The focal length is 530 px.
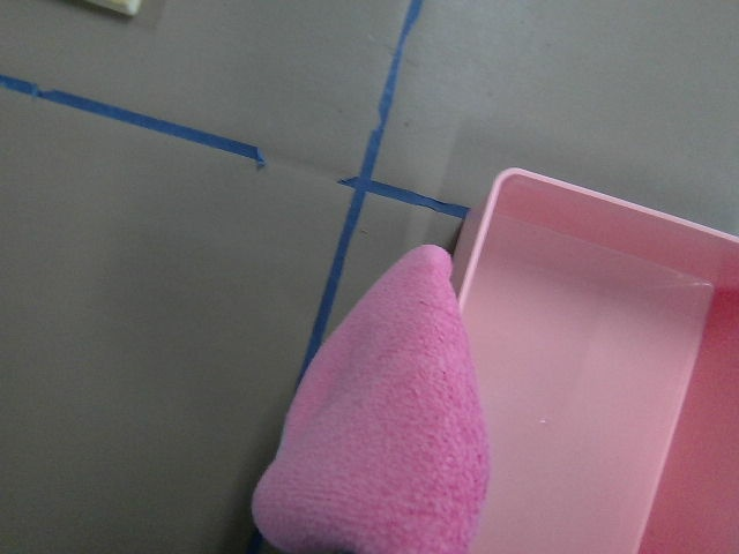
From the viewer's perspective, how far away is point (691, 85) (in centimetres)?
45.7

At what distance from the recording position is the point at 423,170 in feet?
1.447

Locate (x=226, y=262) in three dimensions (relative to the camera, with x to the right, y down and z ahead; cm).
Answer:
(-11.6, -1.0, 43.2)

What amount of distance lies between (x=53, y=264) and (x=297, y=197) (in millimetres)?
200

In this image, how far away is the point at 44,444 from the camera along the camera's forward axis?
1.389 ft

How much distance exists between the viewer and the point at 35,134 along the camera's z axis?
1.387 ft

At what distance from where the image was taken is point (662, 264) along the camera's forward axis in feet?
1.474

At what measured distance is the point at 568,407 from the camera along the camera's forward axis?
1.466 ft

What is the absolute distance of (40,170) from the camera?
0.423m

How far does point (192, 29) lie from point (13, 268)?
0.238m

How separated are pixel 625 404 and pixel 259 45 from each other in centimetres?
42.5

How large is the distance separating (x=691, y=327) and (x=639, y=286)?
58 mm

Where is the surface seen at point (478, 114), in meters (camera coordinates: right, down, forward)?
(0.090, -0.134, 0.444)

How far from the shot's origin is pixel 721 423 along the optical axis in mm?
412

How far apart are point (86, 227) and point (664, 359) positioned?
48.9 cm

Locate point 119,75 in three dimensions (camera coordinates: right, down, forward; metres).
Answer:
(-0.201, -0.160, 0.427)

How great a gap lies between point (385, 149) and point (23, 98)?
0.952 ft

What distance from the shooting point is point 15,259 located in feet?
1.384
